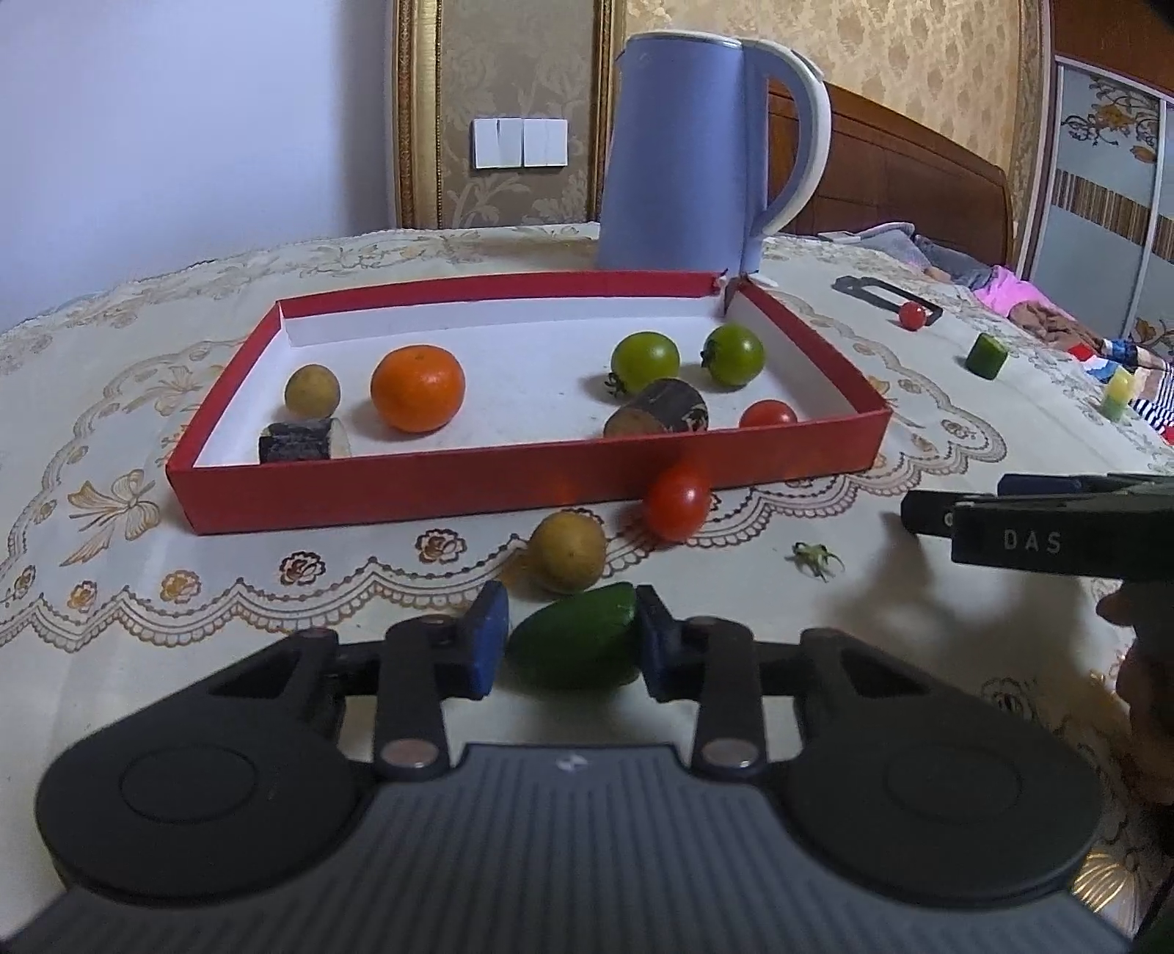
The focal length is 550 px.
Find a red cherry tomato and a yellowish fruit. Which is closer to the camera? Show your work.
Red cherry tomato: at (674, 501), depth ≈ 18.6 cm
Yellowish fruit: at (569, 544), depth ≈ 16.4 cm
Comparison: 16.4 < 18.6
Closer to the camera: yellowish fruit
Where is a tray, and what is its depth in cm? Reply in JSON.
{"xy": [532, 343], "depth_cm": 32.2}
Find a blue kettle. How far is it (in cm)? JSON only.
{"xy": [687, 203], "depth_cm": 38.8}
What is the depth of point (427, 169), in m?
0.752
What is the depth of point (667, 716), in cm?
13.7
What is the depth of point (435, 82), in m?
0.674
